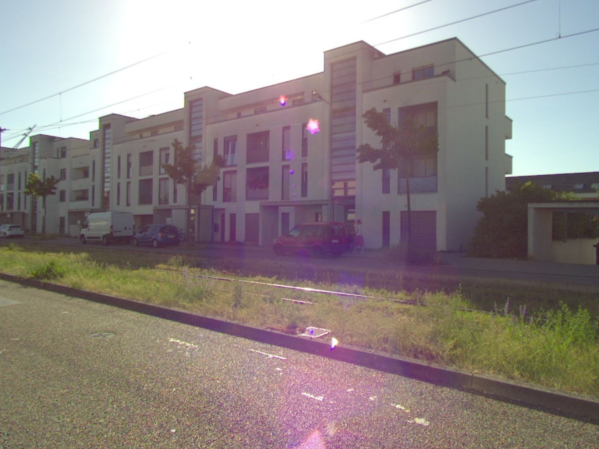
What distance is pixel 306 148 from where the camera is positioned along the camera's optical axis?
31.9 metres

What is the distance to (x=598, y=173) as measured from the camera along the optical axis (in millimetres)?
64999

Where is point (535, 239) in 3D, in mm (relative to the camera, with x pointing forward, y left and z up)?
(20322, -10510, -657)

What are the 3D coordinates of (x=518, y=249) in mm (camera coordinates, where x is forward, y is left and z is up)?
(21952, -10539, -1153)

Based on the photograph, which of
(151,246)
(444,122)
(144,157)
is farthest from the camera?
(144,157)

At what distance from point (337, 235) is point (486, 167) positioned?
1504 centimetres

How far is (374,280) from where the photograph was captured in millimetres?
12505

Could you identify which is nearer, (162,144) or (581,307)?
(581,307)

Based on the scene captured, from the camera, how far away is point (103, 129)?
166ft

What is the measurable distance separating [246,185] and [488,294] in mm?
27250

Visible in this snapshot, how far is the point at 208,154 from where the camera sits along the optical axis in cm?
3866

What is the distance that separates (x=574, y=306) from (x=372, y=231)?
65.4 feet

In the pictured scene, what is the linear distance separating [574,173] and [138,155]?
6091 cm

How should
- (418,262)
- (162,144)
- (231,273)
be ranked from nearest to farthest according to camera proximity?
(231,273), (418,262), (162,144)

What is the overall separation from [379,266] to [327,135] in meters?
15.2

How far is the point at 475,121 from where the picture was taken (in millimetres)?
29477

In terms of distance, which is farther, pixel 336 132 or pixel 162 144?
pixel 162 144

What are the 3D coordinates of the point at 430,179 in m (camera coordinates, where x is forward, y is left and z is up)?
(26.29, -7.58, 2.52)

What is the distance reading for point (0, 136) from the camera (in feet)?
90.0

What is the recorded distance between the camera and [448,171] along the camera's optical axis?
25.7 m

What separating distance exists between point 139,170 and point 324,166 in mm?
23219

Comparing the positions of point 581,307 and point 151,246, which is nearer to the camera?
point 581,307

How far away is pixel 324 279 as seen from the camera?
41.6 feet
